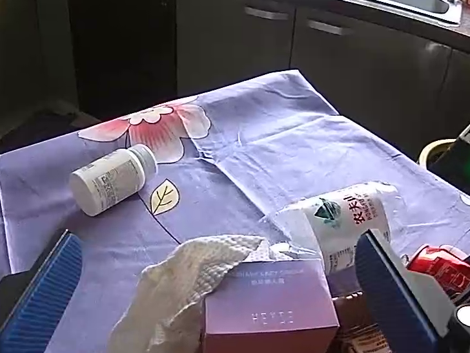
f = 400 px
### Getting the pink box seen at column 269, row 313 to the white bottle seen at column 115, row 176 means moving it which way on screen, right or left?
left

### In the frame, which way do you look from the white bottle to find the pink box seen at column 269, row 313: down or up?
down

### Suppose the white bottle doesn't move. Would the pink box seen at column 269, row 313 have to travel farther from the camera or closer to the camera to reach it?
farther

